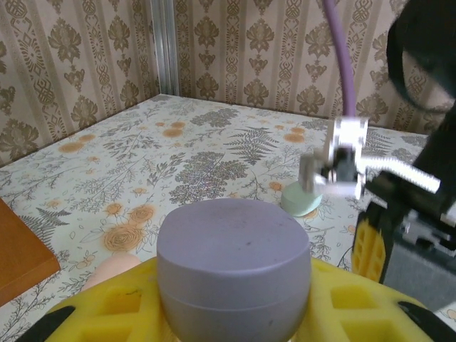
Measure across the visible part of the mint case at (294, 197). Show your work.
Physical span ≈ 4.6 cm
Endpoints: (282, 190), (314, 209)
Span in pixels = sqrt((314 - 282)^2 + (209 - 190)^2) = 37 px
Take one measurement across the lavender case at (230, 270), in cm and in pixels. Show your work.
Physical span ≈ 3.5 cm
Endpoints: (157, 270), (311, 270)
Span in pixels = 311 - 157 = 154 px
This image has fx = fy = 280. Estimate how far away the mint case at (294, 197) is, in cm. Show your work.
Distance from the camera = focal length * physical span / span in pixels = 280 * 4.6 / 37 = 34.8 cm
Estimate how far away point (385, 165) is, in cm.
17.0
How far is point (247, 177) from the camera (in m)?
0.420
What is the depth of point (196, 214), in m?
0.079
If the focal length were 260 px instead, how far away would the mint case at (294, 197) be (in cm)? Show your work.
Distance from the camera = focal length * physical span / span in pixels = 260 * 4.6 / 37 = 32.3 cm
